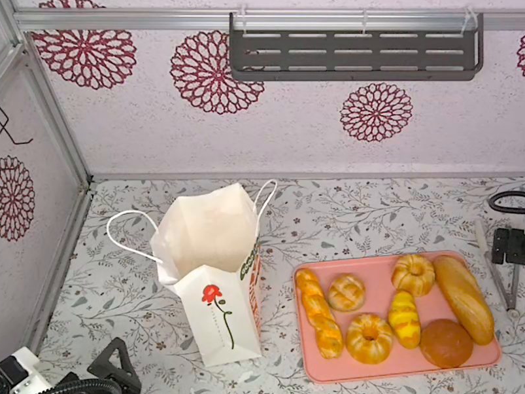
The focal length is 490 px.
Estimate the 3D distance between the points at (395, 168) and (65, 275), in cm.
83.9
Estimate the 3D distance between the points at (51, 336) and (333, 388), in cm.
56.5
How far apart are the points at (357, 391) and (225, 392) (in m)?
0.242
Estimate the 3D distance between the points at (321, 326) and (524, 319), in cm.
41.2
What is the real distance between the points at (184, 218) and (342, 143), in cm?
49.9
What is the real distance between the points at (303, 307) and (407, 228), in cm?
32.9
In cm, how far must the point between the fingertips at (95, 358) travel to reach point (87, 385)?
10.9
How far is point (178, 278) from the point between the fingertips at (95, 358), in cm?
15.8
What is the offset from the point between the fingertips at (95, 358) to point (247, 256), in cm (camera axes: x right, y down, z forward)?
19.5, -13.0, 9.9
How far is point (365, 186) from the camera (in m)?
1.227
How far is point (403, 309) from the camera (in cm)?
95.7
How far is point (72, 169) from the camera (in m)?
1.228
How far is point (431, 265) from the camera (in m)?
1.021
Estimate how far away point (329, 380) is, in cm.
90.7
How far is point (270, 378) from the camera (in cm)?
90.9
